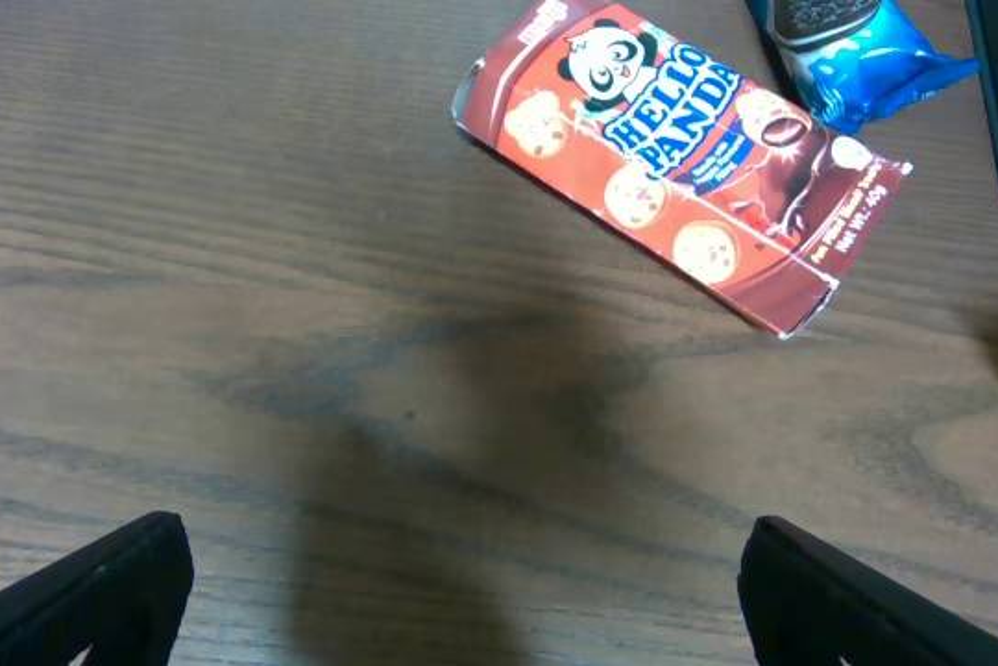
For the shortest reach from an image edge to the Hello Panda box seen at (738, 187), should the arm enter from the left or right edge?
Right.
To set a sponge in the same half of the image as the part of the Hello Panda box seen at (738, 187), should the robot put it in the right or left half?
Right.
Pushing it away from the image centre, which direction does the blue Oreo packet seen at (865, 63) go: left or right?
Right.
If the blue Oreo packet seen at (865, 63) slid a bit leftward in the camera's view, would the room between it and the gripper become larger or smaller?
Smaller.
